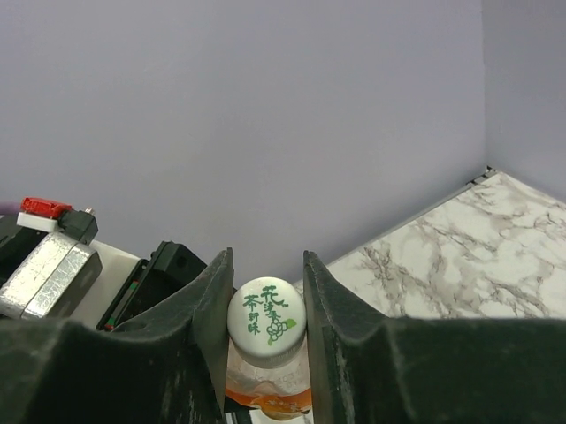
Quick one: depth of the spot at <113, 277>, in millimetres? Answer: 207
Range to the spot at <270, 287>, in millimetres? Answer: 119
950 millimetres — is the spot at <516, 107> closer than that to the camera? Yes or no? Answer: Yes.
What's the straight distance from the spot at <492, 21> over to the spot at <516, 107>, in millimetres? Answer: 166
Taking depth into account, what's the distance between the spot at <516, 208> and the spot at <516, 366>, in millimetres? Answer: 805
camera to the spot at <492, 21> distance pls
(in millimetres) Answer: 614
